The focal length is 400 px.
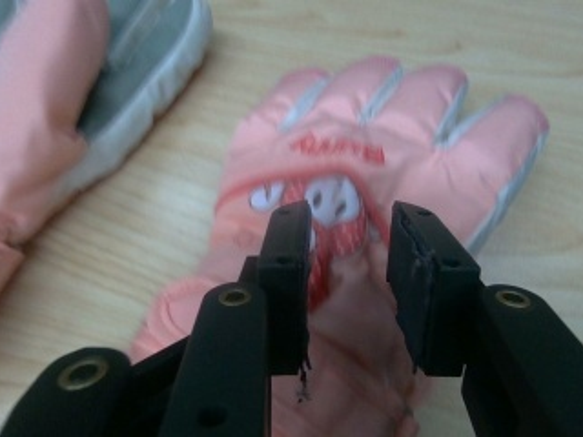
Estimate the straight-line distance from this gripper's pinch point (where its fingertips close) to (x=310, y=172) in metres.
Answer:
0.03

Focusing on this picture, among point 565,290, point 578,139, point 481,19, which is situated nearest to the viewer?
point 565,290

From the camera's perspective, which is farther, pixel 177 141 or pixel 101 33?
pixel 177 141

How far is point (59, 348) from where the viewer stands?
148mm

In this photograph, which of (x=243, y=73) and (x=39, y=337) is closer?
(x=39, y=337)

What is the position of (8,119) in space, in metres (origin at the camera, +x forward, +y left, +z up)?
(0.138, 0.096, 0.034)

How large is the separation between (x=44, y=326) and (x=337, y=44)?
0.19 metres

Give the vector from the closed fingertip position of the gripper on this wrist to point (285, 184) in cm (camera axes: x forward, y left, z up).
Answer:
(2.5, 1.6, 1.8)

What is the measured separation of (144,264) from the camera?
0.530ft

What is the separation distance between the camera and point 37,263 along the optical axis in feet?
0.54

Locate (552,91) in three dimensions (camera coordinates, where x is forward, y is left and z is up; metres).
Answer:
(0.193, -0.132, 0.064)

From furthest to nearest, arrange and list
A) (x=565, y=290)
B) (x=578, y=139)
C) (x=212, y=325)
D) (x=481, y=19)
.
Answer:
(x=481, y=19) > (x=578, y=139) > (x=565, y=290) > (x=212, y=325)

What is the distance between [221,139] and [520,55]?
16.4 centimetres

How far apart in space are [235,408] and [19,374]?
0.14 metres

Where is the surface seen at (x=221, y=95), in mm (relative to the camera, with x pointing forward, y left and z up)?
(200, 35, 62)

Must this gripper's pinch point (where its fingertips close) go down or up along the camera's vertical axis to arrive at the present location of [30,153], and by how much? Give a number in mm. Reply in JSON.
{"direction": "up", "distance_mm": 28}

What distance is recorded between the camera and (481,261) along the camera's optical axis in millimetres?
154

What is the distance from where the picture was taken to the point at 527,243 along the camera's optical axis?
15.7 cm

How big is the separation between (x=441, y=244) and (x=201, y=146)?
135 mm

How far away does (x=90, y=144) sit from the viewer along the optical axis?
0.16m

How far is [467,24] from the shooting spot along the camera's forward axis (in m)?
0.22

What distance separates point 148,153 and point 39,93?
0.05 m

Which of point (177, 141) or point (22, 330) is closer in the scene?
point (22, 330)

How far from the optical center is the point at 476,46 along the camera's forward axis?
0.21 metres

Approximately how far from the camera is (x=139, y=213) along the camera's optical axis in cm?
17.2

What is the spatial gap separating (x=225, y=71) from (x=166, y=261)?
105 mm

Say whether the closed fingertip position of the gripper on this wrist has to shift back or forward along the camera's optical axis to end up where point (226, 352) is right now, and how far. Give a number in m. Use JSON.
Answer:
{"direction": "back", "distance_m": 0.055}
